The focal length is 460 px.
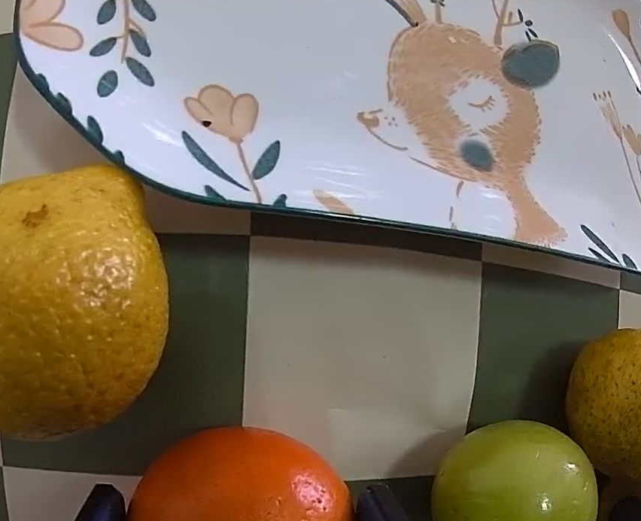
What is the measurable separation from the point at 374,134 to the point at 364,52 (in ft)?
0.09

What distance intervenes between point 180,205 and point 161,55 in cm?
4.4

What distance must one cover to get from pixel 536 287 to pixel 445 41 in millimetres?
87

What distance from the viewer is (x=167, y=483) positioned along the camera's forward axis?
91 millimetres

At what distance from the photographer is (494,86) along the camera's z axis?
0.14 meters

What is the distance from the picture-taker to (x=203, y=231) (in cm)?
12.2

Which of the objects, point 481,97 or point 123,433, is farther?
point 481,97

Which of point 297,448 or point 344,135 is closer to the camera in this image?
point 297,448

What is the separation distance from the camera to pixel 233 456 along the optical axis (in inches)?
3.81

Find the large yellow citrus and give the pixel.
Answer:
(43, 303)

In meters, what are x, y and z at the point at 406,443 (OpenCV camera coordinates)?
(0.028, 0.054, 0.133)

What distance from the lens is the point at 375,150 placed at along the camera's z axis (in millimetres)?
128

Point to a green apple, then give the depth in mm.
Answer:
(514, 502), 106 mm

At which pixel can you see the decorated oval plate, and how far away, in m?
[310, 47], 0.126 m

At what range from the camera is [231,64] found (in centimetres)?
12.0

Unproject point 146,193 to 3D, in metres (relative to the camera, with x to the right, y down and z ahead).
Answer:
(-0.046, -0.020, 0.118)

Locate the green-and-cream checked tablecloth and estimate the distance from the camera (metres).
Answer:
(355, 340), 0.130 metres

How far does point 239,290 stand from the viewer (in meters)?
0.12

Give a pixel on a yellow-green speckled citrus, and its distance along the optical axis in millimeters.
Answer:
(633,404), 120 millimeters

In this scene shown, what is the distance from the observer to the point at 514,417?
0.471 ft

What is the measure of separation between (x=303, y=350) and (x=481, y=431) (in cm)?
6.0
